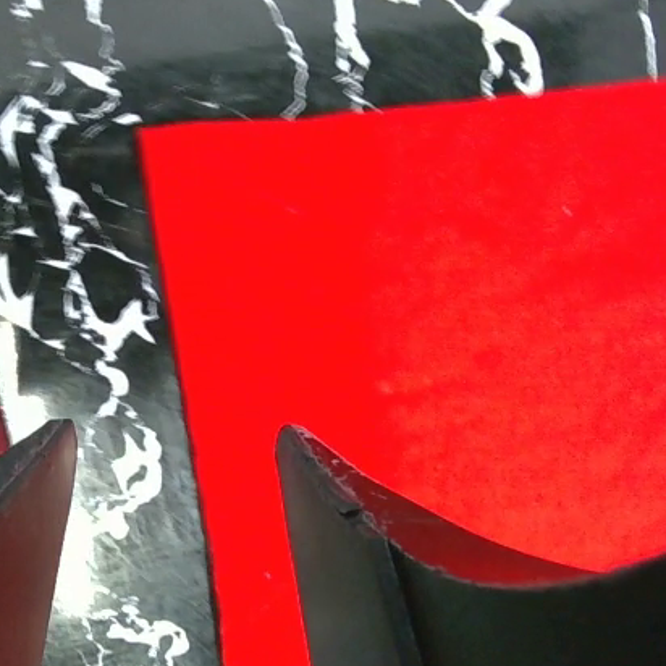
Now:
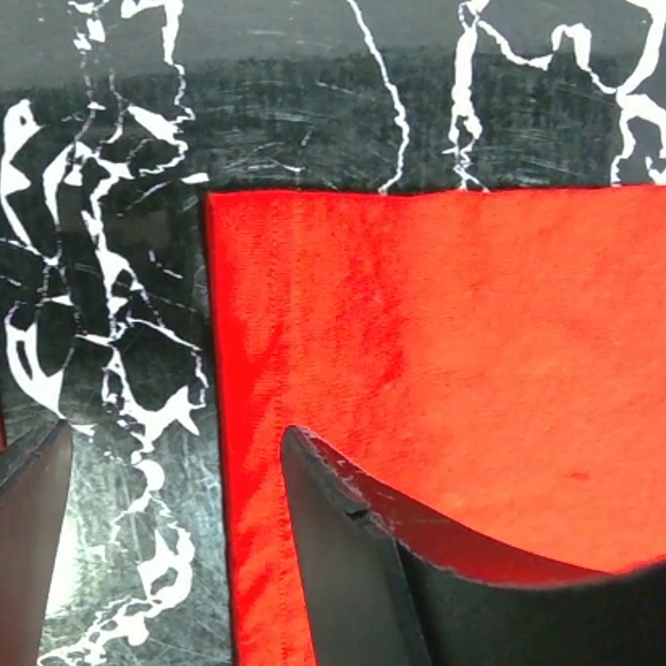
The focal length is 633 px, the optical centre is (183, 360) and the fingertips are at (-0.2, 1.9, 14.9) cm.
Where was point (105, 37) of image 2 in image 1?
[41, 6]
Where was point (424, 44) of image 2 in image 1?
out of view
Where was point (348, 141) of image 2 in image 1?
[253, 77]
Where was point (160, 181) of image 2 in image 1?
[100, 124]
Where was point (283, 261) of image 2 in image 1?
[209, 185]
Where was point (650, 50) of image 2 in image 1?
out of view
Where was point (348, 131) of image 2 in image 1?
[252, 69]
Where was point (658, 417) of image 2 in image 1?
[552, 301]
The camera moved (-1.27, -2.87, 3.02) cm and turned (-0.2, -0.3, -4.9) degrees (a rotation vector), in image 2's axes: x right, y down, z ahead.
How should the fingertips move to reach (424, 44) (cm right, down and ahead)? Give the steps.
Same point in image 1: out of view, so can't triangulate
Depth ~ 15.8 cm
Right of the camera = (x - centre x) * depth / focal length = (424 - 183) * 15.8 / 633 = 6.0 cm
Down from the camera = (y - centre y) * depth / focal length = (44 - 360) * 15.8 / 633 = -7.9 cm
From the fingertips = (right, down, depth) - fingertips = (6.0, -7.9, 15.8) - (-0.2, 1.9, 14.9) = (6.2, -9.8, 0.9) cm
Between the fingers? no
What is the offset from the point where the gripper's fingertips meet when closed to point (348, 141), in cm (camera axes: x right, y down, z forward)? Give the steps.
Same point in image 1: (253, 77)
Lens distortion: small
Corrected for the turn = (253, 77) rotated by (0.2, 0.3, 4.9) degrees = (281, 81)
Parallax in x = 281 - 348 = -67 px
Pixels from centre = 281 - 183 = 98 px
Depth = (focal length * move right - pixels from centre * move ahead) / parallax = (633 * (-1.27) - 98 * 3.02) / (-67) = (-803.91 - 295.96) / (-67) = -1099.87 / (-67) = 16.4 cm
Right of the camera = (x - centre x) * depth / focal length = (348 - 183) * 16.4 / 633 = 4.3 cm
Down from the camera = (y - centre y) * depth / focal length = (141 - 360) * 16.4 / 633 = -5.7 cm
From the fingertips = (right, down, depth) - fingertips = (4.3, -5.7, 16.4) - (-0.2, 1.9, 14.9) = (4.5, -7.6, 1.5) cm
Between the fingers? no
